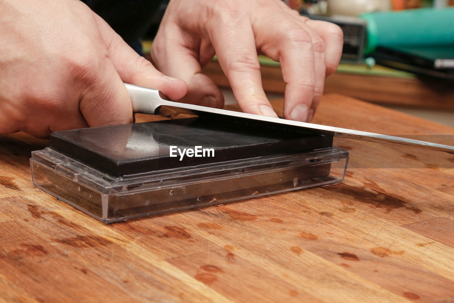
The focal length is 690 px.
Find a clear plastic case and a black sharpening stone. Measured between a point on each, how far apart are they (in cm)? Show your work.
Clear plastic case: at (180, 181), depth ≈ 45.1 cm
Black sharpening stone: at (182, 135), depth ≈ 49.2 cm
Gap in the image plane ≈ 3.1 cm
Depth gap = 49.2 - 45.1 = 4.1 cm
Total distance = √(gap in the image plane² + depth gap²) = √(3.1² + 4.1²) = 5.1 cm
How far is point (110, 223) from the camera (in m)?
0.430
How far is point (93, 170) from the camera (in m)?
0.439
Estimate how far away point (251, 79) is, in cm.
57.2
